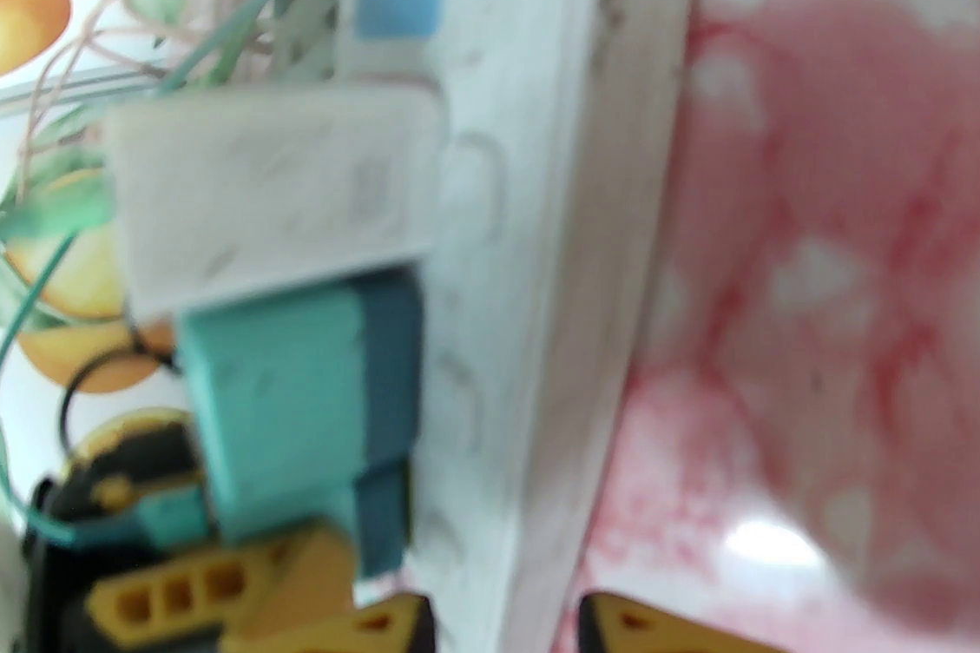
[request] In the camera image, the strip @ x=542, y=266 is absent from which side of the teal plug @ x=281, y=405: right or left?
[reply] left
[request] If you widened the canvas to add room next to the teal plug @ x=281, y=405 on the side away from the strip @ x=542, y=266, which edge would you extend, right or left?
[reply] left
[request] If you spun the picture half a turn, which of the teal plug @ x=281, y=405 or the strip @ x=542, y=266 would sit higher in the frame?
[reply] the teal plug
